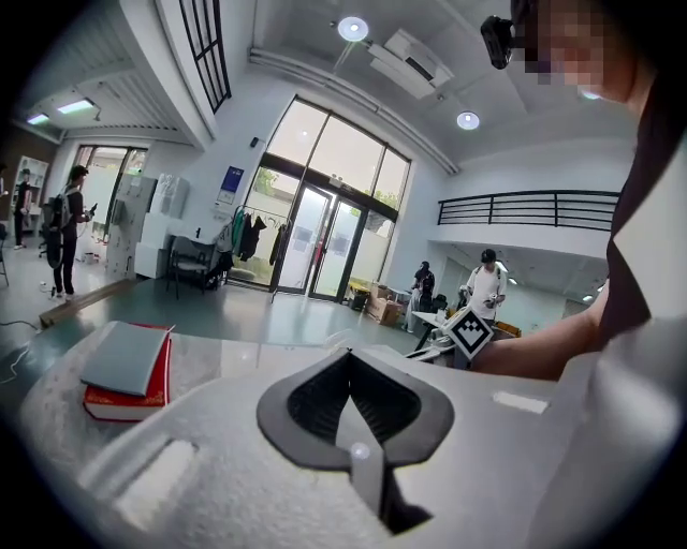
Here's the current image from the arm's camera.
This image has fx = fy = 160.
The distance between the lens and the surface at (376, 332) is 271 centimeters.
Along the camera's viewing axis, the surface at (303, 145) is 286 centimeters out.
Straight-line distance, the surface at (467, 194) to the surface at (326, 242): 399 centimeters.
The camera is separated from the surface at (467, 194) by 356 centimeters.
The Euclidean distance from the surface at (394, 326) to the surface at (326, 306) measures 150 centimeters.
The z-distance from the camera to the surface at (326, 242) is 344 centimeters.
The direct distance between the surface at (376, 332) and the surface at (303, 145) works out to 400 centimeters.
